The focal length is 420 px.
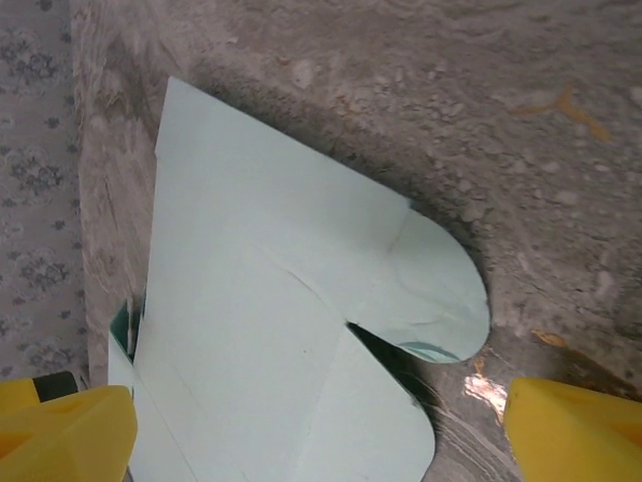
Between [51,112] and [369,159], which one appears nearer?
[369,159]

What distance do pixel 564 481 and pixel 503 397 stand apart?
0.033 m

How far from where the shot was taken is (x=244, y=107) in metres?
0.183

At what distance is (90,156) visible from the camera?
38.4 cm

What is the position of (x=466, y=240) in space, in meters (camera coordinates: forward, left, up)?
(0.111, -0.038, 0.000)

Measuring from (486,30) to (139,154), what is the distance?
25.1cm

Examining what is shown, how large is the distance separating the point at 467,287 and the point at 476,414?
0.116ft

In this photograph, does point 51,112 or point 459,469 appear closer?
point 459,469

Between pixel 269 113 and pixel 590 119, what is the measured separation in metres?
0.117

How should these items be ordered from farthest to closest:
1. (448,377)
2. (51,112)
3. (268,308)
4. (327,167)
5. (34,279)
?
1. (34,279)
2. (51,112)
3. (268,308)
4. (327,167)
5. (448,377)

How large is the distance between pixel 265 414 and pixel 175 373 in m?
0.098

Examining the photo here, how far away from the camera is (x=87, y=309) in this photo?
464 millimetres

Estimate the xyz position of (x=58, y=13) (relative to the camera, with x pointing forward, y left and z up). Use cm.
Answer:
(42.6, 27.1, 23.5)

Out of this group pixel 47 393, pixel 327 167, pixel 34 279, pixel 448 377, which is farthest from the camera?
pixel 34 279

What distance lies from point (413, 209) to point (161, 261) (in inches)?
7.06

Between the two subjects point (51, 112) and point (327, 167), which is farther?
point (51, 112)

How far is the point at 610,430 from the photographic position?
0.068 m

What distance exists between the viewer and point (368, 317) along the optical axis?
136 mm

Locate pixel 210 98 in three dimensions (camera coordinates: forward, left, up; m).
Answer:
(0.184, 0.049, 0.063)

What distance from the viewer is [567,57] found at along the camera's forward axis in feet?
0.292

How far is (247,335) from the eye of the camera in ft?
0.625

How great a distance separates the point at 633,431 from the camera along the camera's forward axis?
0.233 feet

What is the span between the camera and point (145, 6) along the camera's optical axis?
25.4cm
